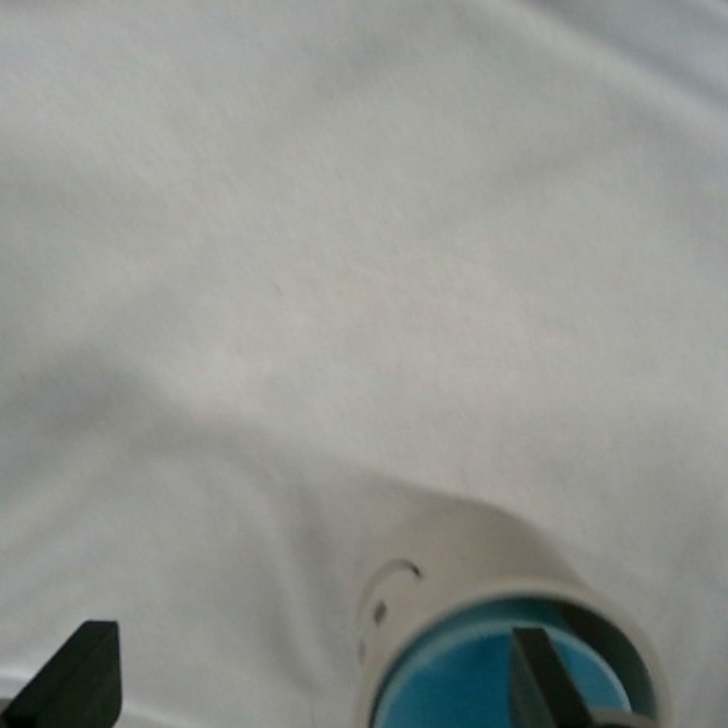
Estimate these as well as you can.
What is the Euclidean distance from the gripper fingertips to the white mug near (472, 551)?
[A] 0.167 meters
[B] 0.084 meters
B
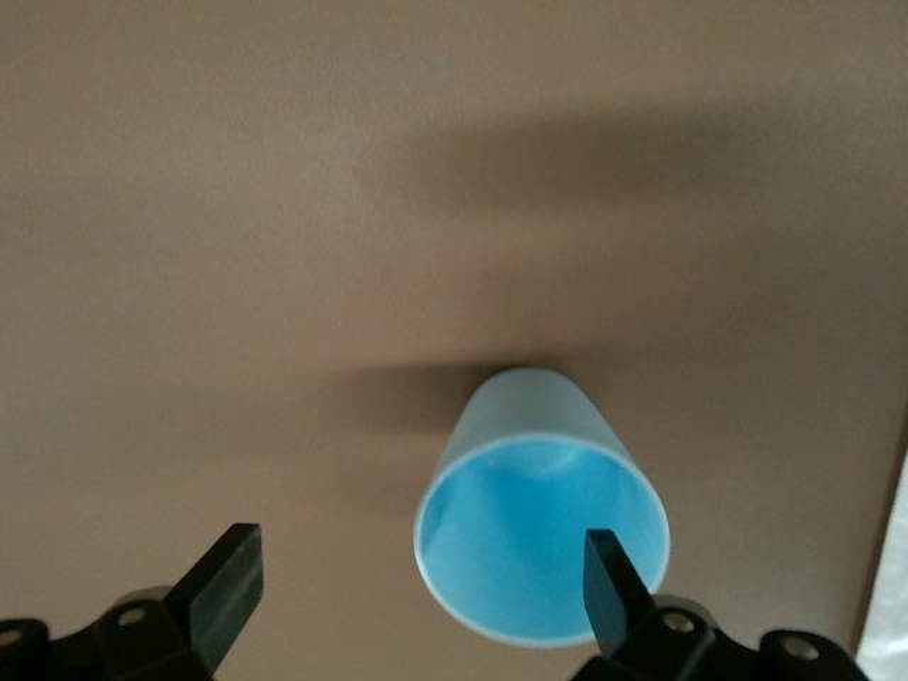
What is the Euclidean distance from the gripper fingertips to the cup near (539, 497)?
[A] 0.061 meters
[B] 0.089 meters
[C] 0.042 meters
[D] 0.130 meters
B
